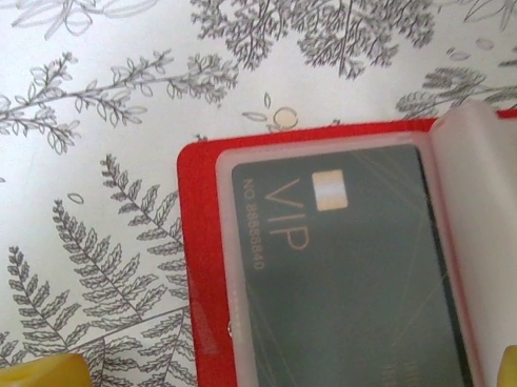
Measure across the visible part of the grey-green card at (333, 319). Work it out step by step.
True size ≈ 5.4 cm
Endpoints: (252, 330), (454, 305)
Apparent size = sqrt((454 - 252)^2 + (330 - 305)^2) = 204 px
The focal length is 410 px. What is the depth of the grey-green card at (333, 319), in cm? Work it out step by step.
Depth = focal length * true size / apparent size = 410 * 5.4 / 204 = 10.9 cm
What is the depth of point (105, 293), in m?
0.116
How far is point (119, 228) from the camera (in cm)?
12.1
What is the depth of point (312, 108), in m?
0.130
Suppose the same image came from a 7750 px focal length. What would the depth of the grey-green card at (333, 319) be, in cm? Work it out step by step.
Depth = focal length * true size / apparent size = 7750 * 5.4 / 204 = 205.1 cm
